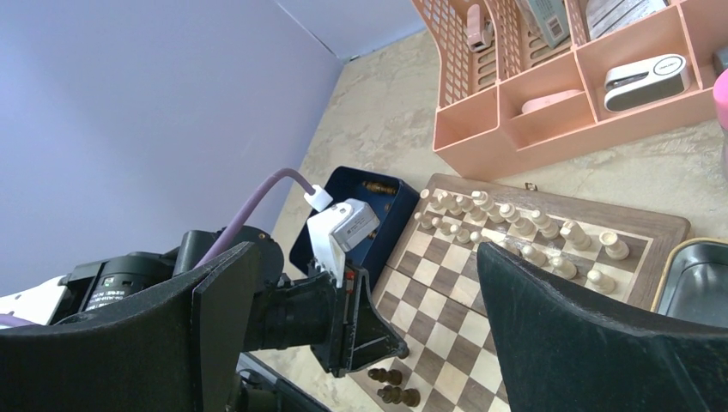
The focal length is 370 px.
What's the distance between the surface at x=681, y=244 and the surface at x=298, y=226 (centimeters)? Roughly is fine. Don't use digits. Sixty-two centimetres
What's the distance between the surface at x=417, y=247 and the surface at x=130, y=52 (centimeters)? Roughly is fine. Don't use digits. Sixty-four centimetres
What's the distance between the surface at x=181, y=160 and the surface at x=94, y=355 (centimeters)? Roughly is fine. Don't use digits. Seventy-six centimetres
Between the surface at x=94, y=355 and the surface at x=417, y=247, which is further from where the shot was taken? The surface at x=417, y=247
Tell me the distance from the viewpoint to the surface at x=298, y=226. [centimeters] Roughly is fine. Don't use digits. Seventy-six centimetres
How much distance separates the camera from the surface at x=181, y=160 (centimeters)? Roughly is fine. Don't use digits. Seventy-three centimetres
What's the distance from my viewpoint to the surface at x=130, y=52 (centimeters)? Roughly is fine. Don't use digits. Sixty-eight centimetres
